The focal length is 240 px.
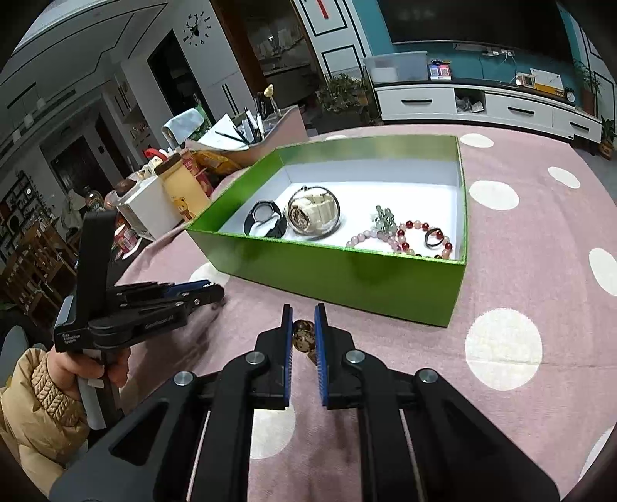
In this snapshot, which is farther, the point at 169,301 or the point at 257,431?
the point at 169,301

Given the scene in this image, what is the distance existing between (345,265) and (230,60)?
2.92 metres

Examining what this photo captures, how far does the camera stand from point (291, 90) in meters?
2.88

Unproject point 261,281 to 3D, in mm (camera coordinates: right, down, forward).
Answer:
(-46, 32, 245)

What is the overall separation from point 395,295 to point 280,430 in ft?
0.42

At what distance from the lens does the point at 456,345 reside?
5.46 inches

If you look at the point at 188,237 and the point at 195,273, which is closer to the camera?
the point at 195,273

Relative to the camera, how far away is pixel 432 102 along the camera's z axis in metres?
1.27

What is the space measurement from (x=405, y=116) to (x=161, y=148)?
3360 millimetres

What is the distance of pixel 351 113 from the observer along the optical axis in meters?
1.53

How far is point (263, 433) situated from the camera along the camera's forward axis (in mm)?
138

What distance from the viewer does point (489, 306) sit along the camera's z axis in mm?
146

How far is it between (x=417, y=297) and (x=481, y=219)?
0.15 metres

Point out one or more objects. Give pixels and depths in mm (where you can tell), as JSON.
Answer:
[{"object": "white TV cabinet", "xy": [482, 108], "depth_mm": 1120}, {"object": "pink-red bead string", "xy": [401, 238]}, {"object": "brown bead bracelet", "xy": [303, 338]}]

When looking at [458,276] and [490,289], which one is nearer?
[458,276]

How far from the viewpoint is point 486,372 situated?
0.11 m

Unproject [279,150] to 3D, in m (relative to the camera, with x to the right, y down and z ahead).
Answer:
(-0.042, -0.163, 0.359)

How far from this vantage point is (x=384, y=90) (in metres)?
1.39
